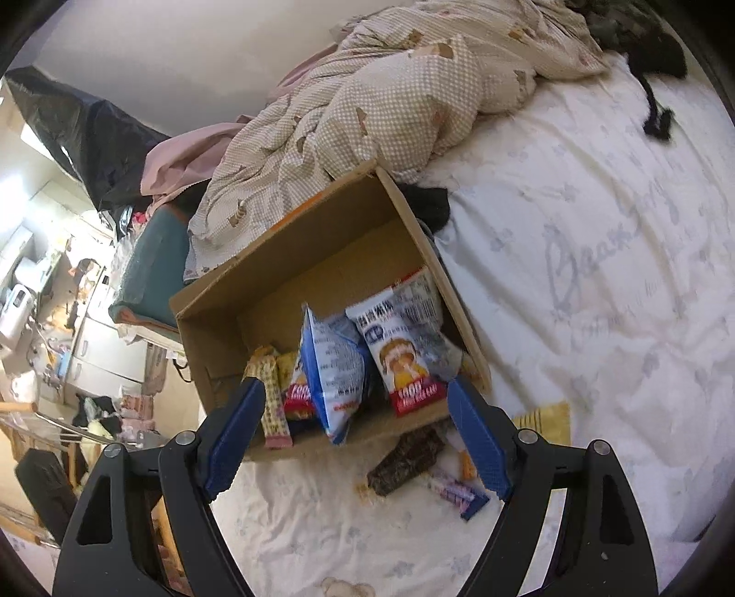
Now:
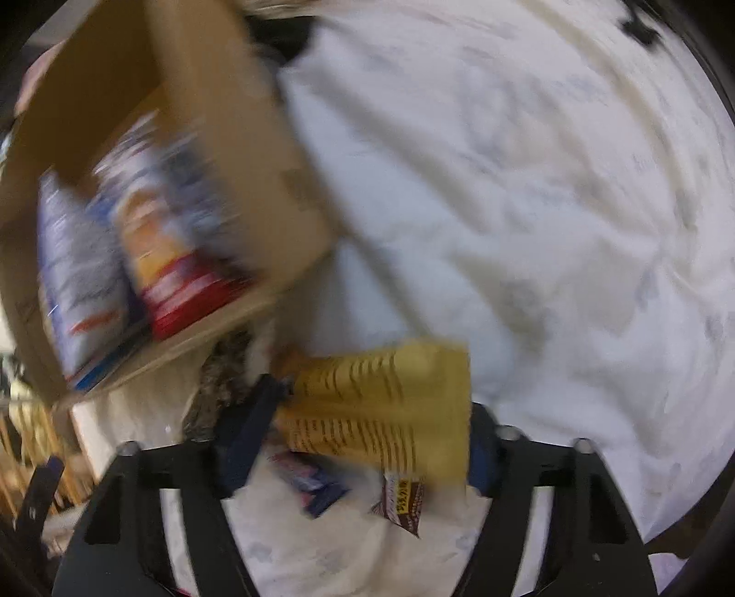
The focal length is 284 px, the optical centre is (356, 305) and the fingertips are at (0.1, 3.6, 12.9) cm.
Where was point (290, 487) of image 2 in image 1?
[451, 505]
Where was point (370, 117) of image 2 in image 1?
[498, 287]
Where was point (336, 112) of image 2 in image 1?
[475, 279]
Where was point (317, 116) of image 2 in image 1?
[464, 282]
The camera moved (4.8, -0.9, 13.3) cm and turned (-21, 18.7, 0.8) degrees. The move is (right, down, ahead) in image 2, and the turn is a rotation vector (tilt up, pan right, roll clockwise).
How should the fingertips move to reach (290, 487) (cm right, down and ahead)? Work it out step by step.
Same point in image 1: (451, 505)
Lens distortion: too large to triangulate
Depth by eye ≈ 14.5 cm
Right of the camera ≈ -4.0 cm
Down from the camera ≈ 11.2 cm
From the fingertips = (right, down, depth) − fingertips = (-4.0, 11.2, 14.5) − (0.1, 3.6, 12.9) = (-4.1, 7.6, 1.6) cm
Between the fingers? no
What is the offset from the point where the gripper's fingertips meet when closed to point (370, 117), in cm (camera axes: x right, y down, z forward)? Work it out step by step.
Same point in image 1: (498, 287)
Lens distortion: too large to triangulate
Depth by eye ≈ 14.1 cm
Right of the camera ≈ 0.9 cm
Down from the camera ≈ -11.2 cm
From the fingertips = (right, down, depth) − fingertips = (0.9, -11.2, 14.1) − (0.1, 3.6, 12.9) = (0.8, -14.8, 1.2) cm
Between the fingers? no
